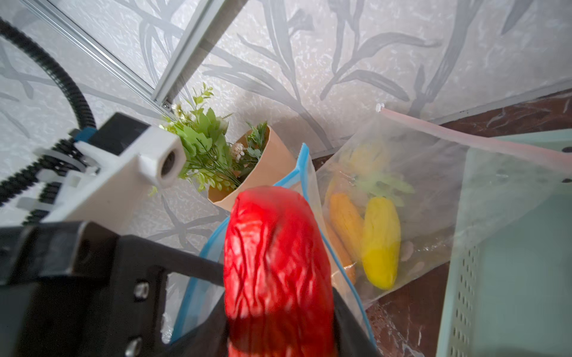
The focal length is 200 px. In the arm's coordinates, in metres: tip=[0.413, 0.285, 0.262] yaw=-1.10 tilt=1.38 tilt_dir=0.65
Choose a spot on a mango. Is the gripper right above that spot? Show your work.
Mango: at (275, 263)
Spot straight below the gripper: (280, 294)
Error right in the image ~ 0.019 m (as if seen from straight overhead; perspective puts the point's pixel left of the landing spot)
Error up in the image ~ -0.002 m
Image right, in the arm's axes = (cos(yaw), sin(yaw)) = (cos(-1.10), sin(-1.10)) = (0.454, -0.891)
Image up, in the arm's axes = (-sin(yaw), cos(yaw)) = (0.891, 0.454)
Move = error right * image right + error up * image up = 0.019 * (0.454, -0.891) + (-0.002) * (0.891, 0.454) = (0.007, -0.018) m
New position = tip + move = (0.413, 0.285) + (0.007, -0.018) = (0.420, 0.267) m
Distance to move = sqrt(0.007**2 + (-0.018)**2) = 0.019 m
Lined up (within 0.02 m)? 0.019 < 0.02, so yes
